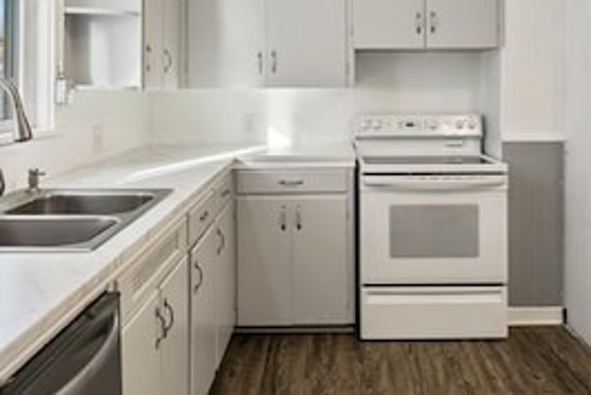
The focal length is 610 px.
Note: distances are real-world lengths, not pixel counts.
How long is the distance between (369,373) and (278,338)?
56cm

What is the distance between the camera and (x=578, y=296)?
3.05m

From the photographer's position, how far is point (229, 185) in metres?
2.95

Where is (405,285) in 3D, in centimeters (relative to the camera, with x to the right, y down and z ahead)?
(55, 40, 305)

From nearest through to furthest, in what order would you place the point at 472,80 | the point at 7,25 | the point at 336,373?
1. the point at 7,25
2. the point at 336,373
3. the point at 472,80

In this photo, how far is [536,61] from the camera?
9.84ft

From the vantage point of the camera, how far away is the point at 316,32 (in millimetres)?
3150

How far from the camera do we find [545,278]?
320 cm

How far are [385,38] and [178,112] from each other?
4.25ft

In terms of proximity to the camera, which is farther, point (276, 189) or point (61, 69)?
point (276, 189)

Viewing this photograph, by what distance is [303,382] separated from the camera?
272 centimetres

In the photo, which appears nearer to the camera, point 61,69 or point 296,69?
point 61,69

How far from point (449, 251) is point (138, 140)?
1781 mm

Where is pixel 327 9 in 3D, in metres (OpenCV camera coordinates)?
(0.18, -1.02, 3.12)

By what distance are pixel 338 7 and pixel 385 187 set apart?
39.1 inches

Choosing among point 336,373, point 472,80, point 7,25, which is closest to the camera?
point 7,25

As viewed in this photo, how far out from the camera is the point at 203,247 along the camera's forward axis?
92.0 inches

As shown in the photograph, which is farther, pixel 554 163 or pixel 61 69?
pixel 554 163

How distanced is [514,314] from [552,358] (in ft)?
1.29

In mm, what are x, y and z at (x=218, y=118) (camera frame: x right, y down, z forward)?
(-440, -487, 3585)

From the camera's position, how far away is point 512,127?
306 centimetres

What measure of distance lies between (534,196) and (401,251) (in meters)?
0.78

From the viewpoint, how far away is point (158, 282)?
1.75 meters
